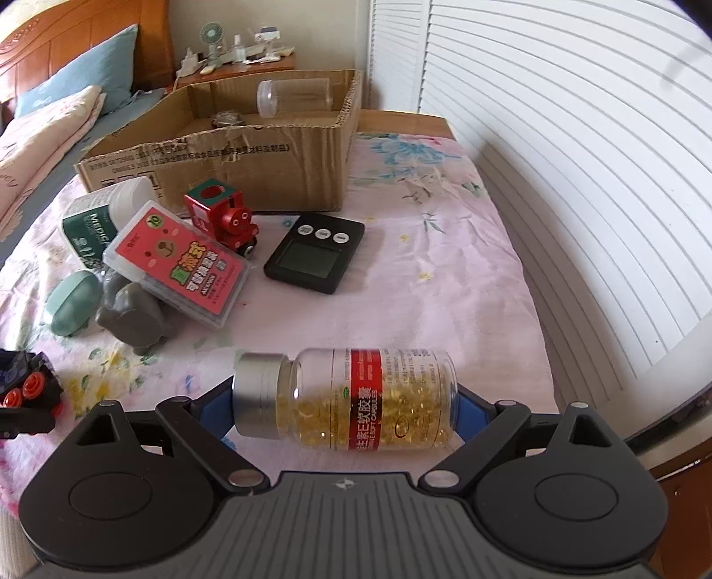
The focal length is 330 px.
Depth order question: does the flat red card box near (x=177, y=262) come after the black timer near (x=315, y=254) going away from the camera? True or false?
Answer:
False
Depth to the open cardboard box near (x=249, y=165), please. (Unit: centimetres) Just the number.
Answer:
22.4
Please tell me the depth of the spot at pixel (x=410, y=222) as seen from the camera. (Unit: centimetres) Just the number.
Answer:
25.3
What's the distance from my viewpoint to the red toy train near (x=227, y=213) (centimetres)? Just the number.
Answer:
20.1
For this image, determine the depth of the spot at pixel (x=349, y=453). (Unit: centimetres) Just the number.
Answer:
14.9
